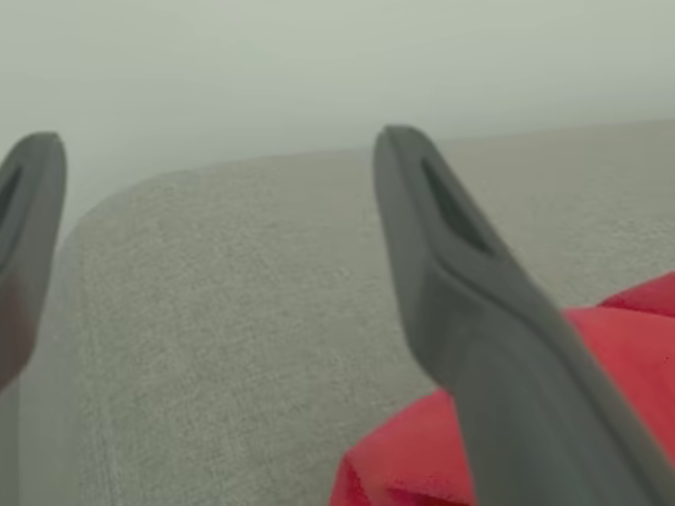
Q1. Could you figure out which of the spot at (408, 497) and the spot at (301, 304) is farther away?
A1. Probably the spot at (301, 304).

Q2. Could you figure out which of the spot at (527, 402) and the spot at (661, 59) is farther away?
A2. Probably the spot at (661, 59).

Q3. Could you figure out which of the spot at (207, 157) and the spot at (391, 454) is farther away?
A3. Probably the spot at (207, 157).

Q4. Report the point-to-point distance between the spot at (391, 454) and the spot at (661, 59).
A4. Close to 66.0 cm.

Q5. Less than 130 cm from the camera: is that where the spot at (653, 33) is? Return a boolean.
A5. true

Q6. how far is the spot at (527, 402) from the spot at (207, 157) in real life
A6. The distance is about 63.4 cm.

